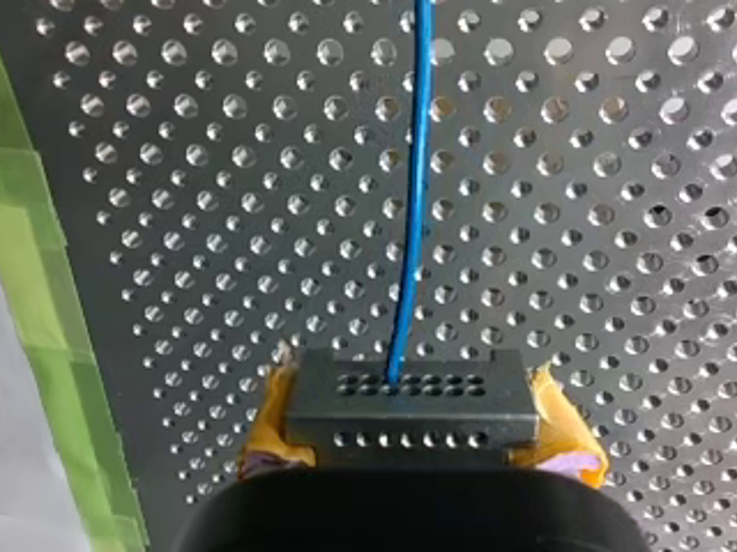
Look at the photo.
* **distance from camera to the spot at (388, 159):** 272 millimetres.
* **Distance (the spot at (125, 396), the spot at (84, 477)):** 81 millimetres.
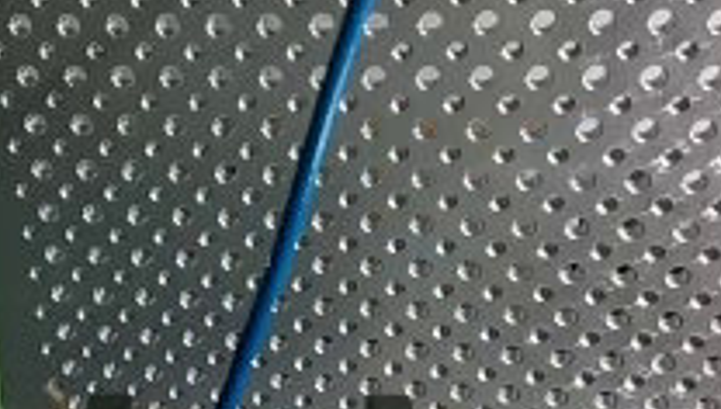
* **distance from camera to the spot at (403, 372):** 462 millimetres.
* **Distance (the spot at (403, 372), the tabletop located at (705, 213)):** 137 millimetres.
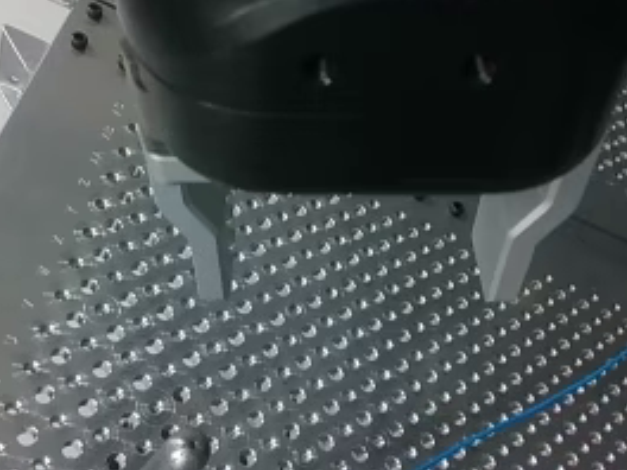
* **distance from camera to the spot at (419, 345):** 434 millimetres.
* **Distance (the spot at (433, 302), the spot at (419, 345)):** 35 millimetres.
